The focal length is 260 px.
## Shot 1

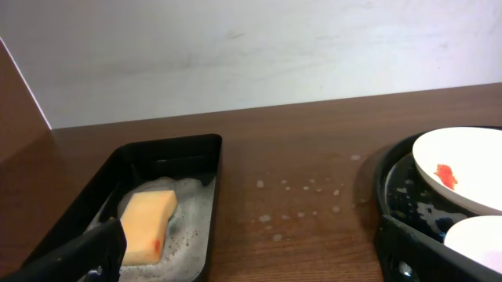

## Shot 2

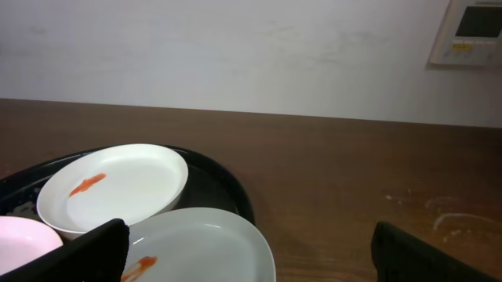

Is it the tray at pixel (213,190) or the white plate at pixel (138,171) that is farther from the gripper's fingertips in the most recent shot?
the white plate

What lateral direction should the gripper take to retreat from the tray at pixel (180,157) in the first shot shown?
right

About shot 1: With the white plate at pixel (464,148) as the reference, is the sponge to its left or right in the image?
left

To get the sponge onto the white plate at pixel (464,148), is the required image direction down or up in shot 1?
up

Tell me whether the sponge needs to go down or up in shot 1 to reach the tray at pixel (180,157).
up

